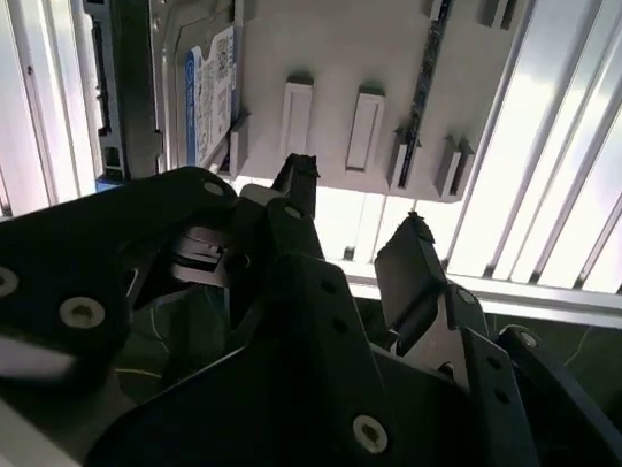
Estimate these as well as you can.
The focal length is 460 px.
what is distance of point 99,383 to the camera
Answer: Somewhere near 7 cm.
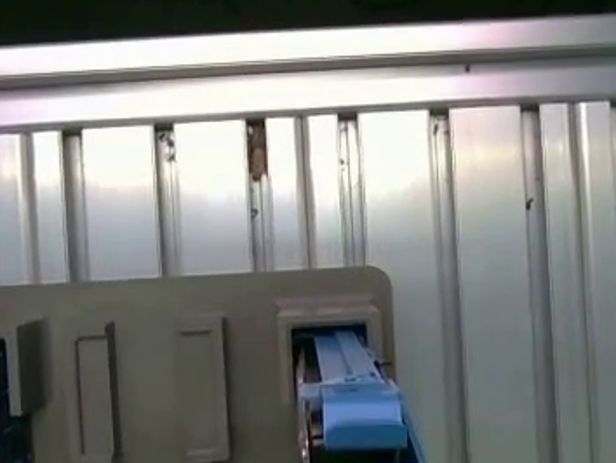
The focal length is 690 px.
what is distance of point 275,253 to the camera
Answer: Somewhere near 30 cm.
